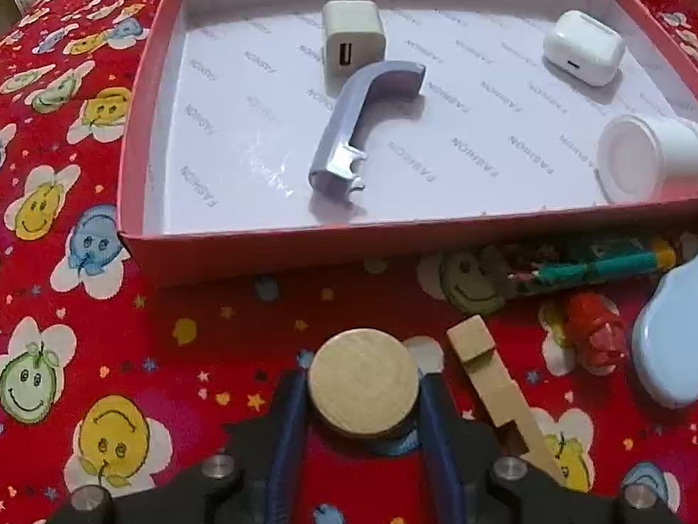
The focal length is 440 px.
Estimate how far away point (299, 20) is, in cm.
20.2
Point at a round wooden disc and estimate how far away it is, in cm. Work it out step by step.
Location: (362, 375)
Endpoints: (324, 344), (401, 421)
Size in the image = √((401 - 324)² + (421 - 344)²) = 109 px
True size ≈ 3.0 cm
Depth = focal length × true size / size in the image = 440 × 3.0 / 109 = 12.1 cm
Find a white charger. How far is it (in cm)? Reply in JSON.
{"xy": [354, 31], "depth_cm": 16.0}
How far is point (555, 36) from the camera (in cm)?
18.6
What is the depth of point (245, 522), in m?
0.065
